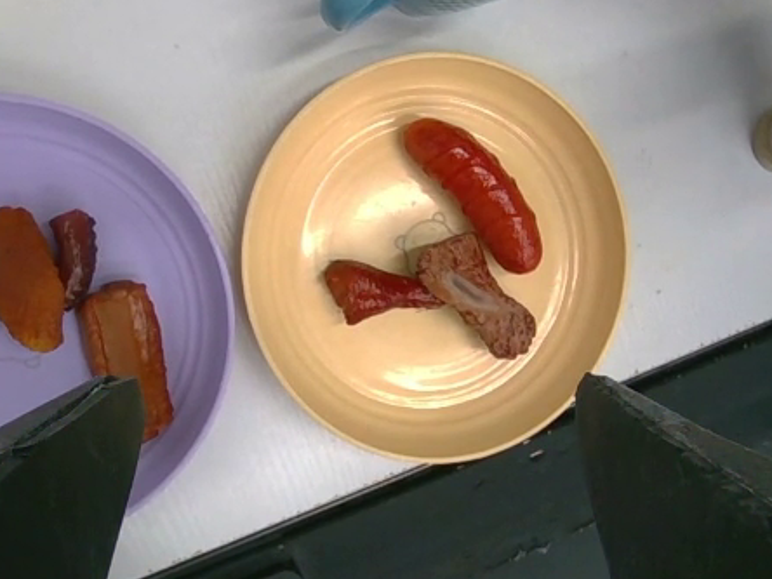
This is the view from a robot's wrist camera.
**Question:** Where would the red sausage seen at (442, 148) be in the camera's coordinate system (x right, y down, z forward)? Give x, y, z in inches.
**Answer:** (1.5, -2.9, 14.3)

